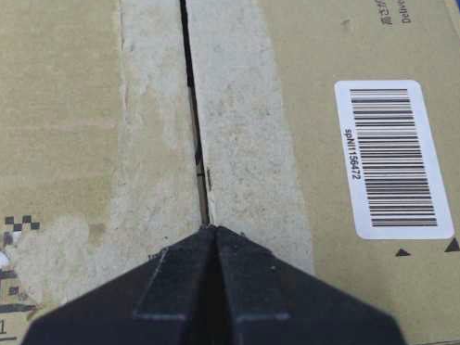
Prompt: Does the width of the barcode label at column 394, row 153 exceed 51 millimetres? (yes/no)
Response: No

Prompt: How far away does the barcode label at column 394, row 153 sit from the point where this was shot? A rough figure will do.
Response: ~18 centimetres

